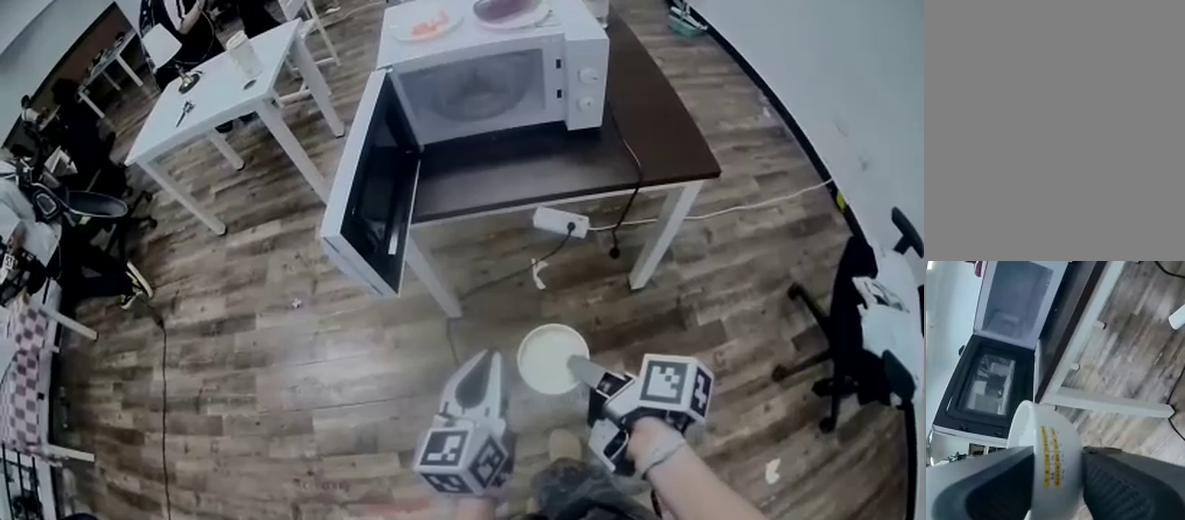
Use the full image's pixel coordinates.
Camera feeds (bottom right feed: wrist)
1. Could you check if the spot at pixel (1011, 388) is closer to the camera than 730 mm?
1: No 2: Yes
2
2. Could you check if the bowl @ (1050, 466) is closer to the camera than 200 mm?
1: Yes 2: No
1
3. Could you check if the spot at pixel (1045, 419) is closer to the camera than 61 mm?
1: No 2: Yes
1
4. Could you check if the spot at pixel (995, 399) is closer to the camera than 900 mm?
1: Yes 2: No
1
